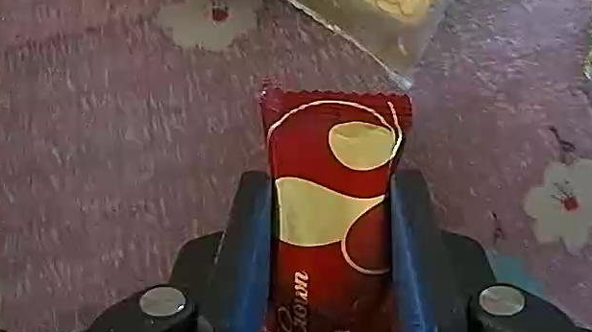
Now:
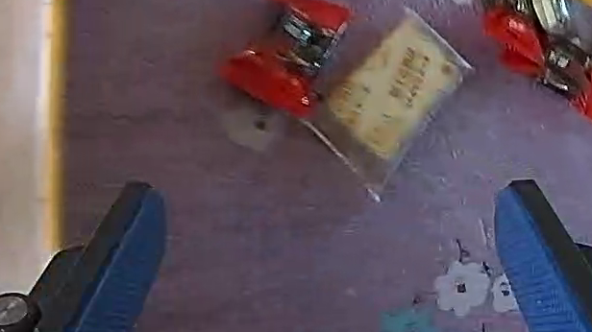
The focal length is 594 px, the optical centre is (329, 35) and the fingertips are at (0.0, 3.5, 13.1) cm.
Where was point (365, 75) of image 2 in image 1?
out of view
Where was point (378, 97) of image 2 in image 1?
out of view
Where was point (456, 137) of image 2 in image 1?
out of view
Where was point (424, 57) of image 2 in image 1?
out of view
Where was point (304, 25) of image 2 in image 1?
out of view
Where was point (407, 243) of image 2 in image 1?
[468, 146]
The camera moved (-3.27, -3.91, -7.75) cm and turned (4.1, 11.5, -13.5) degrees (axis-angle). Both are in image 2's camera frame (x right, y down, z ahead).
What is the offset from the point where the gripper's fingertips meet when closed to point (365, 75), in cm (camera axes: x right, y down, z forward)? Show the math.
Match in image 1: out of view, so can't triangulate
Depth by eye ~ 24.4 cm
Right of the camera = (x - centre x) * depth / focal length = (365 - 329) * 24.4 / 594 = 1.5 cm
Down from the camera = (y - centre y) * depth / focal length = (75 - 35) * 24.4 / 594 = 1.6 cm
Offset = (right, down, depth) - fingertips = (1.5, 1.6, 24.4) - (0.0, 3.5, 13.1) = (1.5, -1.9, 11.3) cm
Would the fingertips close on that exact spot? no
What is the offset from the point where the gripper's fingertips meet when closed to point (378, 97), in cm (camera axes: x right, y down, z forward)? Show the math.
Match in image 1: out of view, so can't triangulate
Depth by eye ~ 24.1 cm
Right of the camera = (x - centre x) * depth / focal length = (378 - 329) * 24.1 / 594 = 2.0 cm
Down from the camera = (y - centre y) * depth / focal length = (97 - 35) * 24.1 / 594 = 2.5 cm
Offset = (right, down, depth) - fingertips = (2.0, 2.5, 24.1) - (0.0, 3.5, 13.1) = (2.0, -1.0, 11.0) cm
Would the fingertips close on that exact spot? no
